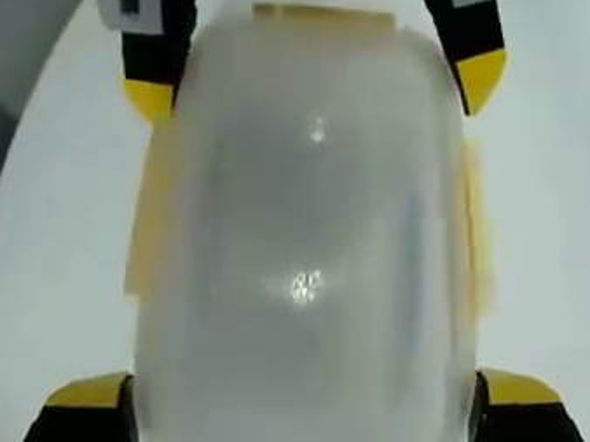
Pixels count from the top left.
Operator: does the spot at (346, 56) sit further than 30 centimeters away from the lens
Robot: nope
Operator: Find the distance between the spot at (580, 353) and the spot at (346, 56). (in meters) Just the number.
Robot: 0.219
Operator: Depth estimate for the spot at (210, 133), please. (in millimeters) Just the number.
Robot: 137
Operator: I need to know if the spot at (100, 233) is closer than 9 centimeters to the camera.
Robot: nope
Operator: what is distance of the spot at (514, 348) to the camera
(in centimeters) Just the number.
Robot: 17.2
